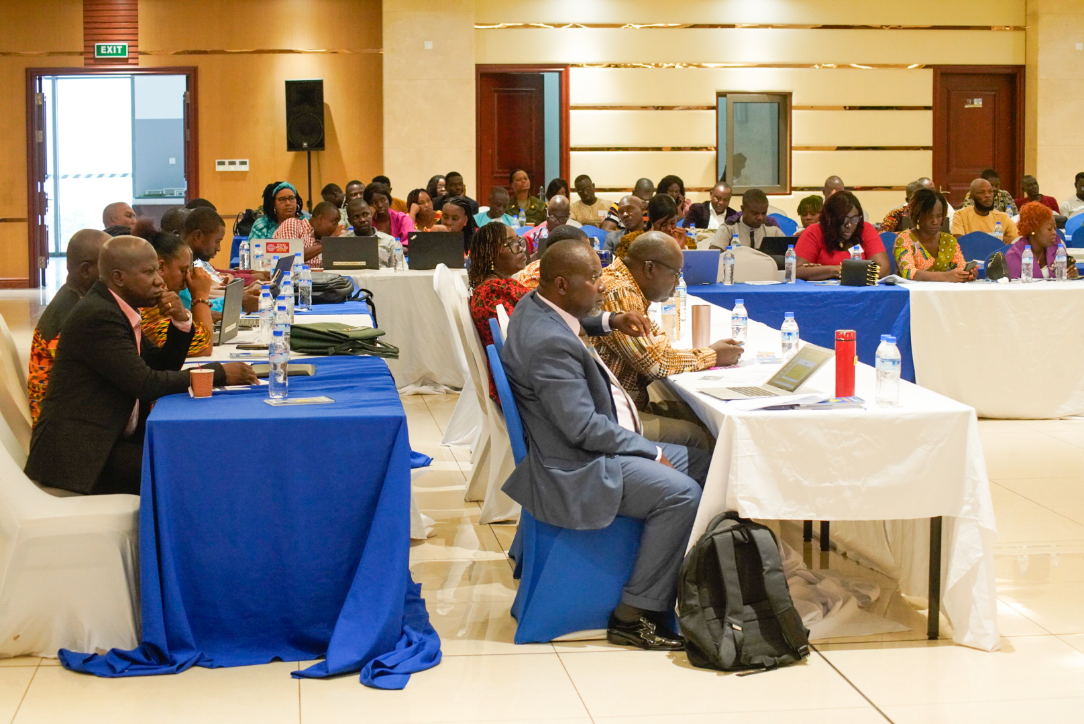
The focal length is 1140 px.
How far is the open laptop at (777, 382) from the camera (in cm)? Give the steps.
Endpoints: (721, 399), (833, 352)
True span ≈ 35.2 cm
Span in pixels = √((833 - 721)² + (399 - 352)²) = 121 px
Depth = focal length × true span / span in pixels = 1140 × 35.2 / 121 = 331.6 cm
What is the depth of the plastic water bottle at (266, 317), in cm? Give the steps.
Endpoints: (266, 284), (266, 344)
True span ≈ 23.5 cm
Span in pixels = 344 - 284 = 60 px
Depth = focal length × true span / span in pixels = 1140 × 23.5 / 60 = 446.5 cm
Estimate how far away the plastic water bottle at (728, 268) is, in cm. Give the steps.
Endpoints: (728, 247), (728, 284)
True span ≈ 21.3 cm
Span in pixels = 284 - 247 = 37 px
Depth = focal length × true span / span in pixels = 1140 × 21.3 / 37 = 656.3 cm
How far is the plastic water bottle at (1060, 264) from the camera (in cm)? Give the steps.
Endpoints: (1060, 242), (1060, 281)
True span ≈ 22.0 cm
Span in pixels = 281 - 242 = 39 px
Depth = focal length × true span / span in pixels = 1140 × 22.0 / 39 = 643.1 cm
